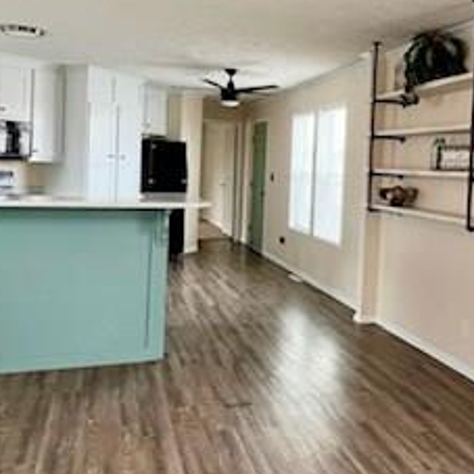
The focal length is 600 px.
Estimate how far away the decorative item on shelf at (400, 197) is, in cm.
480.7
